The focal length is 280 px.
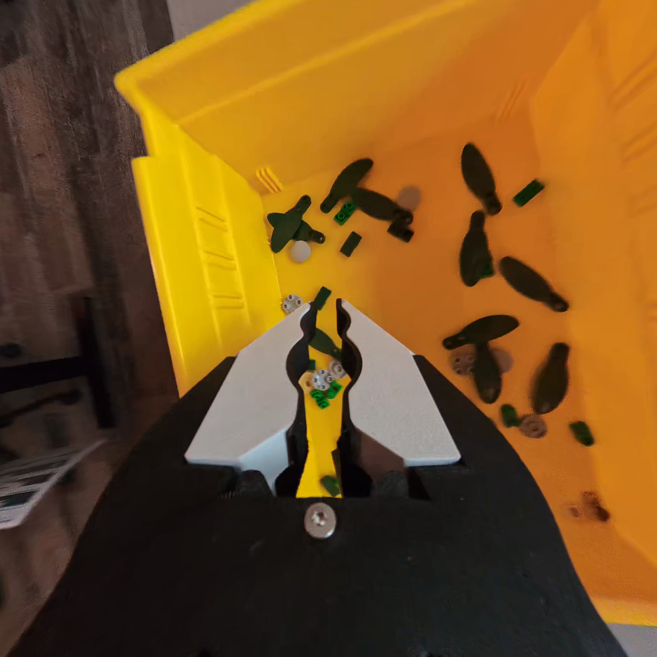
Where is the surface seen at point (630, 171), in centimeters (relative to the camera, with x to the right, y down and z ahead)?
(12.9, -6.7, 11.7)

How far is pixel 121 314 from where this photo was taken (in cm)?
113.2

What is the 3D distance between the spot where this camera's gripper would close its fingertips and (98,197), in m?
1.434

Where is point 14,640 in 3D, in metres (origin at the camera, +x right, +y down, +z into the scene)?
(-1.644, 1.637, 1.445)

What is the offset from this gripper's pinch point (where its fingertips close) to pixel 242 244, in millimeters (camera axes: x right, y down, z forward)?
(-54, -40, 23)

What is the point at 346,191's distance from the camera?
7.54 inches

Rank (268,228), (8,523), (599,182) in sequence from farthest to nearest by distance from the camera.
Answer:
(8,523) → (268,228) → (599,182)

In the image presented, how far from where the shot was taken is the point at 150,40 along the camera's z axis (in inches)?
39.83

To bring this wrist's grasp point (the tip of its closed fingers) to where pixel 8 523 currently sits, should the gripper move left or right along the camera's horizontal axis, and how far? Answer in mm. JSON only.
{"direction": "left", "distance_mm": 744}

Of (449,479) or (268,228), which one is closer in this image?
(449,479)

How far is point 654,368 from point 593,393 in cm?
4.5

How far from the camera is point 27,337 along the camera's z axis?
126.0 centimetres

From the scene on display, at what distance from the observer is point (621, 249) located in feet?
0.419

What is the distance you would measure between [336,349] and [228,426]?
0.135m

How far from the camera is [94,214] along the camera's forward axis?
3.687 feet

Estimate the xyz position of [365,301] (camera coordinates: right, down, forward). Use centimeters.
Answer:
(2.7, -2.0, 19.8)

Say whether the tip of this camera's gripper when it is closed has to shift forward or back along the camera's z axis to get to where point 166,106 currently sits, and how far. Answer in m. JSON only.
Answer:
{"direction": "back", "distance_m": 0.023}

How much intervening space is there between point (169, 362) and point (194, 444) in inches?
47.10

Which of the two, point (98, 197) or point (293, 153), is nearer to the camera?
point (293, 153)

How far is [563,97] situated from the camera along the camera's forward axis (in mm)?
143

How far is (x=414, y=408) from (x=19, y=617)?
257.3 centimetres

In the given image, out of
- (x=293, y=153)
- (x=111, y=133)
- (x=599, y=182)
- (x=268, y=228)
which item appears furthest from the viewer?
(x=111, y=133)

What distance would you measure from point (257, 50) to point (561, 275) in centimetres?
19.8

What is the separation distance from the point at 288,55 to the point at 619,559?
0.301 metres

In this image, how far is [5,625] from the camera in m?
1.453

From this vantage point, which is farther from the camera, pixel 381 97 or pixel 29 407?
pixel 29 407

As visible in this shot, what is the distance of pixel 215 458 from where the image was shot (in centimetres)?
6.5
